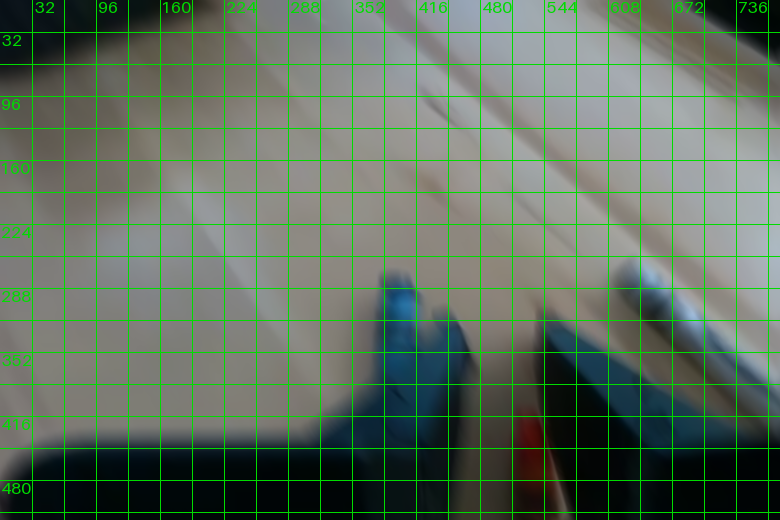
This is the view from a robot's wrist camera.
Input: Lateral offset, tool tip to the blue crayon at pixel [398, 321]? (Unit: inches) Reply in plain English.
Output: The left/right gap between the gripper fingers and the blue crayon at pixel [398, 321] measures 0.9 inches left.
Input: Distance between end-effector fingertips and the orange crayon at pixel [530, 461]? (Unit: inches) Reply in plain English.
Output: Right now, the orange crayon at pixel [530, 461] is 1.2 inches from the gripper tips.
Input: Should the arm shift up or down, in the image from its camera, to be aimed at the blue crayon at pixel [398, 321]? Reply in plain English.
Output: In image space, the end effector points at the blue crayon at pixel [398, 321] after moving up.
